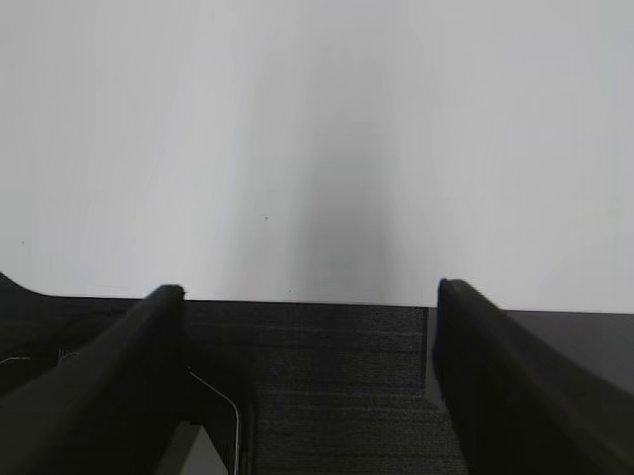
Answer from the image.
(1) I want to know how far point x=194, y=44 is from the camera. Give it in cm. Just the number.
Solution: 28.7
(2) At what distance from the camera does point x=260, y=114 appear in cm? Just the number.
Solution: 28.4
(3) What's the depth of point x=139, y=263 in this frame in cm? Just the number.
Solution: 26.5
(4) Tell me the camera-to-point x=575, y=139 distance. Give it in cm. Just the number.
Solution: 29.8
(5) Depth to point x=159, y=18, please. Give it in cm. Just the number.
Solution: 28.7
